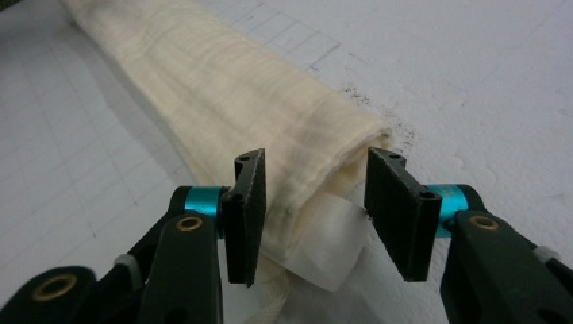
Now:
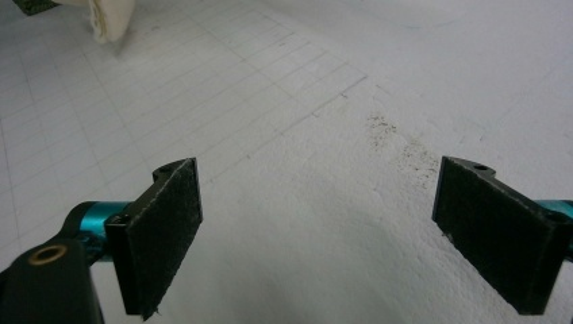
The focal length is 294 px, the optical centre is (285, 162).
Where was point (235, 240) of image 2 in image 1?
hidden
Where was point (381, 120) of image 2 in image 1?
[353, 92]
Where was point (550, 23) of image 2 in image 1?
out of view
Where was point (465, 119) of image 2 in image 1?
[445, 83]
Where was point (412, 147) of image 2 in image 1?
[386, 119]
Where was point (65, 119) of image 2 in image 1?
[32, 118]
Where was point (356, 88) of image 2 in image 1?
[327, 58]
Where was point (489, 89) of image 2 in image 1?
[474, 47]
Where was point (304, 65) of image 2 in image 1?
[273, 38]
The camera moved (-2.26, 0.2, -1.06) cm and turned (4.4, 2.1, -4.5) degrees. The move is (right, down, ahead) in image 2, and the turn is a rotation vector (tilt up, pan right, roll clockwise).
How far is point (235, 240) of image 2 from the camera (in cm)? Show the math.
Match in image 1: hidden, so can't triangulate
Depth ≈ 13.8 cm
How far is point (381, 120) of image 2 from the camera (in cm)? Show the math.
Match in image 1: (353, 92)
Lens distortion: small
With the camera's turn undone = (353, 92) rotated by (-4.4, -2.1, 4.5) degrees = (345, 121)
Shift in x = 345 − 381 = -36 px
Pixels from centre = 345 − 285 = 60 px
Depth = (focal length × move right − pixels from centre × move ahead) ÷ shift = (294 × (-2.26) − 60 × (-1.06)) ÷ (-36) = (-664.44 − (-63.6)) ÷ (-36) = -600.84 ÷ (-36) = 16.7 cm
